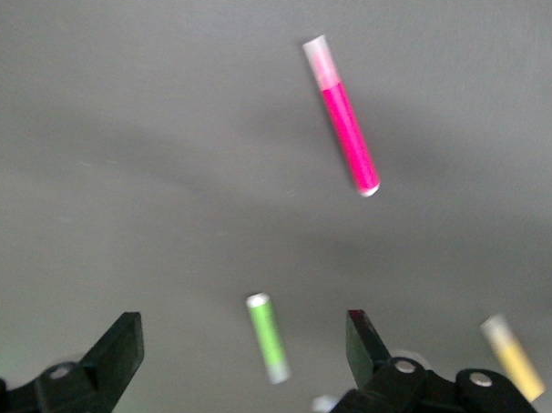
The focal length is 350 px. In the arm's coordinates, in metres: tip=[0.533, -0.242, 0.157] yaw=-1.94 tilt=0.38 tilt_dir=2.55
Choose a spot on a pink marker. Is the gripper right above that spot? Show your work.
Pink marker: at (341, 111)
Where the gripper would land: (272, 185)
Offset right in the picture ≈ 0.055 m
Offset up in the picture ≈ 0.068 m
Picture right, in the arm's axes = (cos(yaw), sin(yaw)) = (cos(-1.94), sin(-1.94)) = (-0.361, -0.933)
Picture up, in the arm's axes = (-sin(yaw), cos(yaw)) = (0.933, -0.361)
Move = offset right · picture right + offset up · picture up = 0.055 · (-0.361, -0.933) + 0.068 · (0.933, -0.361) = (0.044, -0.076) m
New position = tip + move = (0.533, -0.242) + (0.044, -0.076) = (0.577, -0.318) m
Length of the move = √(0.044² + (-0.076)²) = 0.088 m
Lined up (within 0.02 m)? 0.088 ≥ 0.02, so no
